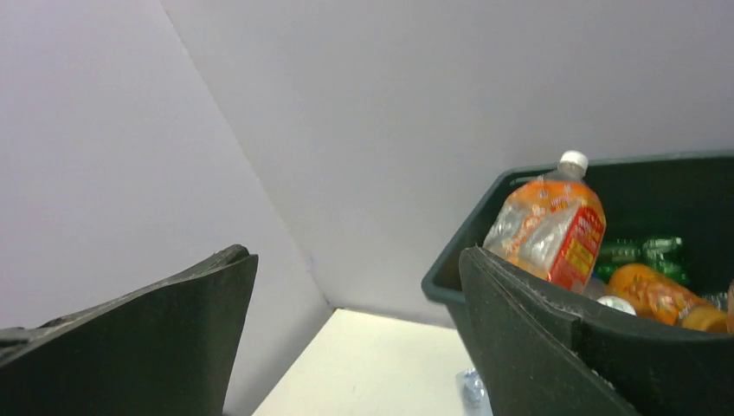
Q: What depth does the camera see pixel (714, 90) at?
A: 0.374 metres
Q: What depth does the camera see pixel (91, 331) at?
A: 0.065 metres
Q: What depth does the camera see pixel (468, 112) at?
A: 0.522 metres
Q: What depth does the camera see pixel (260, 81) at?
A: 0.695 metres
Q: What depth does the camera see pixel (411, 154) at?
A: 0.611 metres
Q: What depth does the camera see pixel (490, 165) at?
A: 0.549 metres
